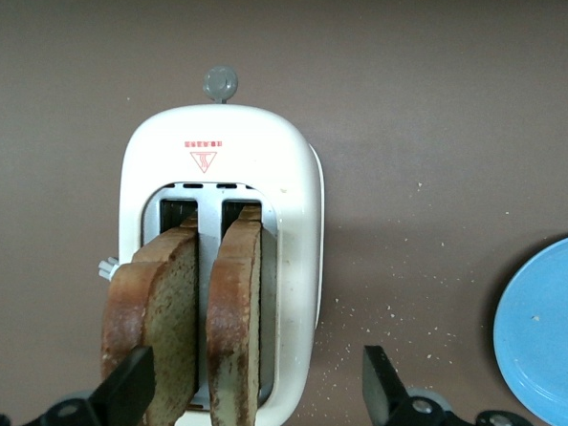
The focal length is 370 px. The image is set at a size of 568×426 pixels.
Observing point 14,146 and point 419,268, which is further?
point 14,146

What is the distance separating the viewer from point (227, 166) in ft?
0.74

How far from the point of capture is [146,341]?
0.552 ft

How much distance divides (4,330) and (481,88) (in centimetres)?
59.0

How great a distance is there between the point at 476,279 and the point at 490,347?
0.234 ft

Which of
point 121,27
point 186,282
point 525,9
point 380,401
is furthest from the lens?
point 121,27

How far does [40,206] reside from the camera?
1.370ft

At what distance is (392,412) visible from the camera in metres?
0.11

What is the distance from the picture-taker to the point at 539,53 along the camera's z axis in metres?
0.35

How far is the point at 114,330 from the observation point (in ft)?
0.54

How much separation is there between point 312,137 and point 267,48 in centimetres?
10.1

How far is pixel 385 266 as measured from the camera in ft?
1.24

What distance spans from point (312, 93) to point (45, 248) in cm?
34.7

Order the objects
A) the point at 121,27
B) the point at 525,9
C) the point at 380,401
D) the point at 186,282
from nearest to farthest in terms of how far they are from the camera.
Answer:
the point at 380,401, the point at 186,282, the point at 525,9, the point at 121,27

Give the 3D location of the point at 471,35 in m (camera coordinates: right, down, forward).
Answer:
(0.180, -0.170, 0.354)

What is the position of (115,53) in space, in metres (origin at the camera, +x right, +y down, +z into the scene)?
(-0.181, -0.171, 0.394)

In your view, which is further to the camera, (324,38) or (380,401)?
(324,38)

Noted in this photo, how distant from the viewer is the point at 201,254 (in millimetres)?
237

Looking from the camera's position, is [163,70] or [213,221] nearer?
[213,221]

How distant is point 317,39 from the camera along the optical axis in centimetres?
37.0

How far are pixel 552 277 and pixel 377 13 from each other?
0.31 meters

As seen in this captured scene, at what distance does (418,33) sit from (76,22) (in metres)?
0.36

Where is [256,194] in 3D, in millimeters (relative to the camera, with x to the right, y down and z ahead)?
(-17, -11, 230)
